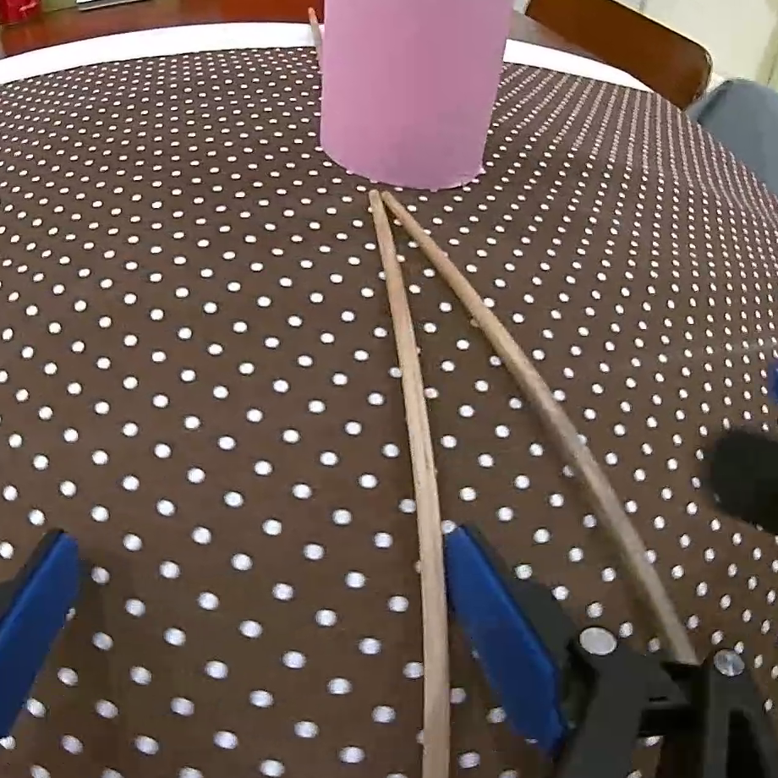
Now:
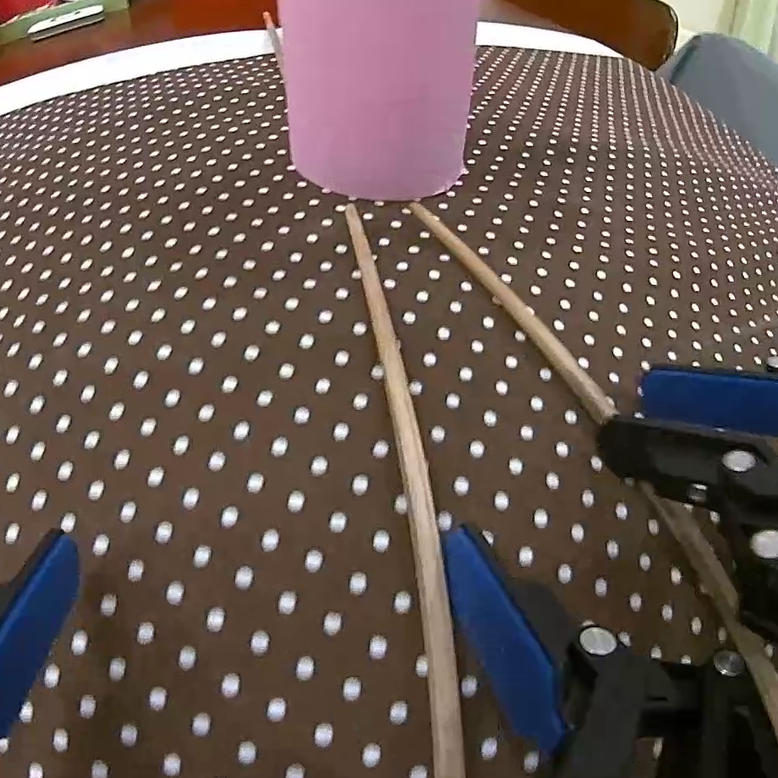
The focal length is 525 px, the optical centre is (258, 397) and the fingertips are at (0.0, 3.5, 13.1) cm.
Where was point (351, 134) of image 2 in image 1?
[378, 126]
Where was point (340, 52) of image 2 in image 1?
[376, 45]
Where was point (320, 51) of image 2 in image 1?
[357, 45]
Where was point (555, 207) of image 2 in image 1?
[564, 213]
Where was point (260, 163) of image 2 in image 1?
[290, 142]
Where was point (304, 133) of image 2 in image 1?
[333, 120]
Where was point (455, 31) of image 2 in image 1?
[484, 41]
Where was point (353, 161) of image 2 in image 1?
[378, 149]
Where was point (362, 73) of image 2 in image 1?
[394, 66]
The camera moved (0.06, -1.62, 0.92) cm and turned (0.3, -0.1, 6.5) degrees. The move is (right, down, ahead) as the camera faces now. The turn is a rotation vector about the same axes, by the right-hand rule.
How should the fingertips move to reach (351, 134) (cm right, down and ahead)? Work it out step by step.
In image 1: (378, 126)
Lens distortion: too large to triangulate
Depth ~ 18.5 cm
Right of the camera ~ 3.6 cm
Down from the camera ~ -10.3 cm
From the fingertips = (right, down, depth) - fingertips = (3.6, -10.3, 18.5) - (0.0, 3.5, 13.1) = (3.6, -13.8, 5.4) cm
If I closed now, would that point be between the fingertips? no
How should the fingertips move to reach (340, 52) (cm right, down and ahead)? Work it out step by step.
In image 1: (376, 45)
Lens distortion: too large to triangulate
Depth ~ 15.8 cm
Right of the camera ~ 2.9 cm
Down from the camera ~ -12.5 cm
From the fingertips = (right, down, depth) - fingertips = (2.9, -12.5, 15.8) - (0.0, 3.5, 13.1) = (2.9, -16.0, 2.7) cm
If I closed now, would that point be between the fingertips? no
